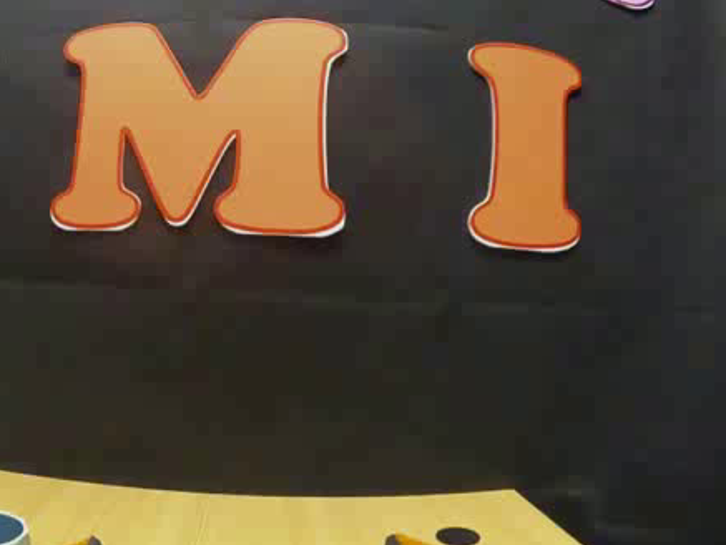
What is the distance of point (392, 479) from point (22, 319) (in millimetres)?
547

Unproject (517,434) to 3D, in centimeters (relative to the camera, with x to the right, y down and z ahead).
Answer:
(21.1, 23.1, 64.9)

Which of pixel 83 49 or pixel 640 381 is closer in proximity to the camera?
pixel 83 49

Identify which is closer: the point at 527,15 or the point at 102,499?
the point at 102,499

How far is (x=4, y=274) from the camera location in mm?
582

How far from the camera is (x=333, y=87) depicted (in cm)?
59.0

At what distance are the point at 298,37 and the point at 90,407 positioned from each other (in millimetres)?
596

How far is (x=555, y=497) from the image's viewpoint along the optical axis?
0.663 metres

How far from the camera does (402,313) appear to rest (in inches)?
24.42

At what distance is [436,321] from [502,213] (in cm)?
16.5

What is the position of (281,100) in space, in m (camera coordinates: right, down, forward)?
(-0.085, -0.227, 0.584)

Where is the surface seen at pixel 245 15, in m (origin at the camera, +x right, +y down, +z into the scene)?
(-0.126, -0.366, 0.581)

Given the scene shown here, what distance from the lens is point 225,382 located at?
2.018 ft

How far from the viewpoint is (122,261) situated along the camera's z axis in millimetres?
591

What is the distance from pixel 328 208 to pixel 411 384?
256 mm

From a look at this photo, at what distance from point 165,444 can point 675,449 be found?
73.5cm

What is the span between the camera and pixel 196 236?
1.948ft

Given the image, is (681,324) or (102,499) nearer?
(102,499)

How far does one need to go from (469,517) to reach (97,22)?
858mm

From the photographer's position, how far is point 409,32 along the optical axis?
0.597 metres

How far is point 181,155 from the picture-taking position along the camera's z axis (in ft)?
1.905
